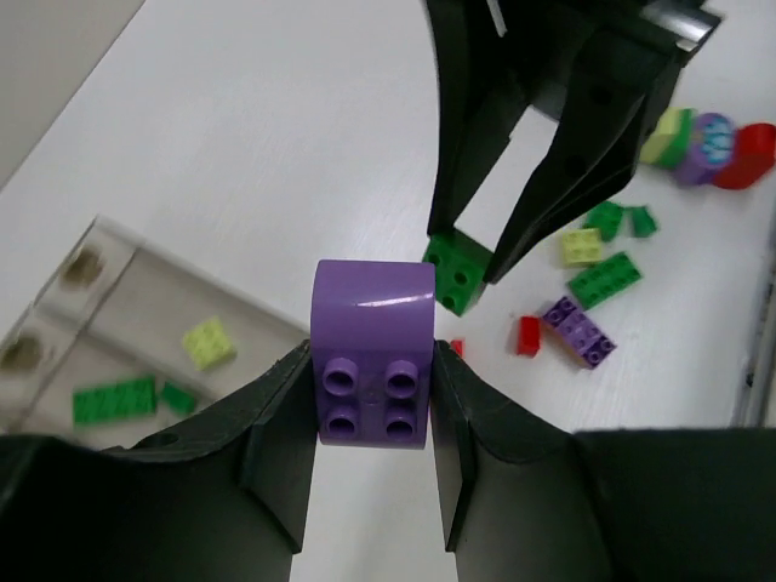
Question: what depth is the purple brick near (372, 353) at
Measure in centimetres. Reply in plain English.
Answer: The estimated depth of the purple brick near (372, 353) from the camera is 12.3 centimetres.

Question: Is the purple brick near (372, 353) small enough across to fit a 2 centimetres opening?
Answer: Nope

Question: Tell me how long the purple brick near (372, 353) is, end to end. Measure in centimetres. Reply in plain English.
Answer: Tip to tip, the purple brick near (372, 353) measures about 5.4 centimetres.

